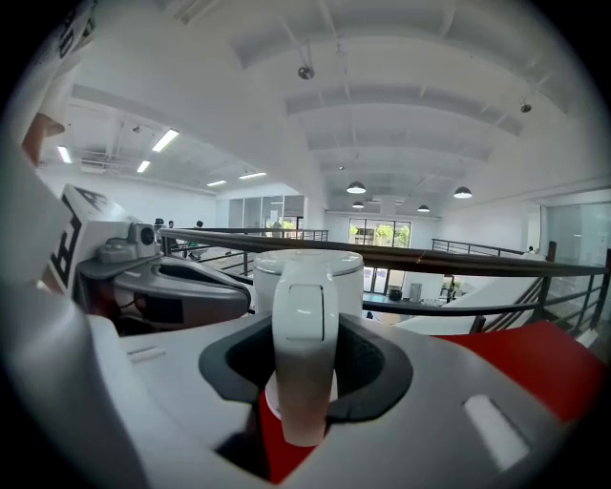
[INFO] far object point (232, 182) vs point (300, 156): Point (232, 182).
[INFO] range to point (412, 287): 6.09 meters.
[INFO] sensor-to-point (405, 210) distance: 5.74 meters.
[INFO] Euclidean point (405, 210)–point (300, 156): 5.16 meters.
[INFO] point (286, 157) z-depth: 3.07 meters.
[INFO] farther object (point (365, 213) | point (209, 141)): Point (365, 213).
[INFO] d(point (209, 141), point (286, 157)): 2.00 meters.
